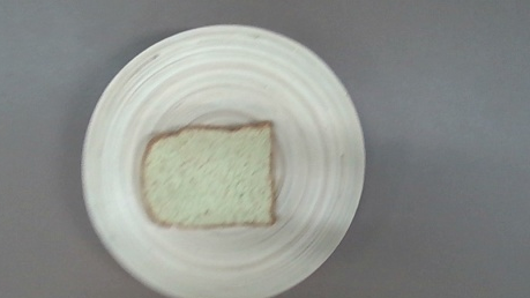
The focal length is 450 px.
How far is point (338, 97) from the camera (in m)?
0.477
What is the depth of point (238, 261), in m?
0.518
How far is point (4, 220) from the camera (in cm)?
48.7
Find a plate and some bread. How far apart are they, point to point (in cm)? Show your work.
Plate: at (223, 73), depth ≈ 46.9 cm
Bread: at (207, 176), depth ≈ 48.2 cm
Difference in the image plane ≈ 10.9 cm
Depth difference = 48.2 − 46.9 = 1.3 cm
Distance = √(difference in the image plane² + depth difference²) = √(10.9² + 1.3²) = 11.0 cm
